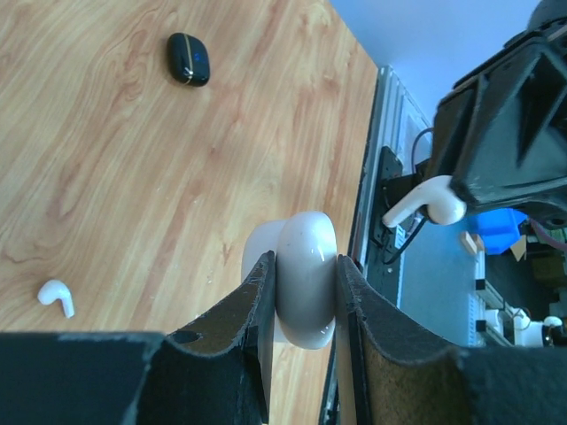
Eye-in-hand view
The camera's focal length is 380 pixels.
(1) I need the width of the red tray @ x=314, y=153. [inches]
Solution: Red tray not found.
(2) Locate a shut black case with one point.
Solution: x=189, y=58
